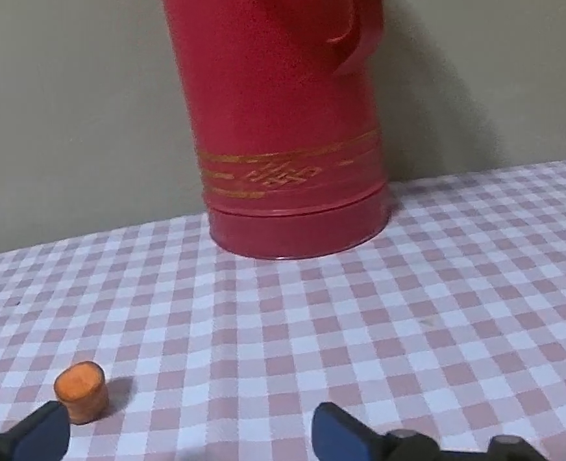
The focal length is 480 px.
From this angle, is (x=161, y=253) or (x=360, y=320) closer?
(x=360, y=320)

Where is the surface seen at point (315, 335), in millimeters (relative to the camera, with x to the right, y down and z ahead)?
(19, 57, 266)

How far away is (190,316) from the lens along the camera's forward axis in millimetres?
299

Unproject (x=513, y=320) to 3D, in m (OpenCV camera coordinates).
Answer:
(0.135, 0.046, 0.254)

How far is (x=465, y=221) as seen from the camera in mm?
375

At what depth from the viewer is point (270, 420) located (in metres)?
0.211

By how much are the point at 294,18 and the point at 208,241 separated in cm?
19.5

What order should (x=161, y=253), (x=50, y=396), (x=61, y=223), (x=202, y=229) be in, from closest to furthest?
(x=50, y=396) → (x=161, y=253) → (x=202, y=229) → (x=61, y=223)

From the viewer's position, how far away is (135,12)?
408mm

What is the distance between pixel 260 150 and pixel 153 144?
17.4cm

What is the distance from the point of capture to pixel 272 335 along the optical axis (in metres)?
0.272

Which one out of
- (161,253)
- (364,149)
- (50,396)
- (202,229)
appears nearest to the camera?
(50,396)

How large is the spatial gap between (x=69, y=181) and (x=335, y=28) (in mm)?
314

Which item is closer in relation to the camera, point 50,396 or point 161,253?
point 50,396

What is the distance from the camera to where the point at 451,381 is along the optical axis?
219mm

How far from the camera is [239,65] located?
304 millimetres

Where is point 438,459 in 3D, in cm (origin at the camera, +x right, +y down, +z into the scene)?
(3.3, 4.4, 8.6)

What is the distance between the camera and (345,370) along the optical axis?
0.776 ft

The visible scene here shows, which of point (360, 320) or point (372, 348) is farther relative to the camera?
point (360, 320)

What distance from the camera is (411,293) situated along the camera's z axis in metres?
0.293

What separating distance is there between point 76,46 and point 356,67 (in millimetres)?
271

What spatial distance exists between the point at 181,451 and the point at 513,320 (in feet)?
0.638

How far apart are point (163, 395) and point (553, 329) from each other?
22.0cm
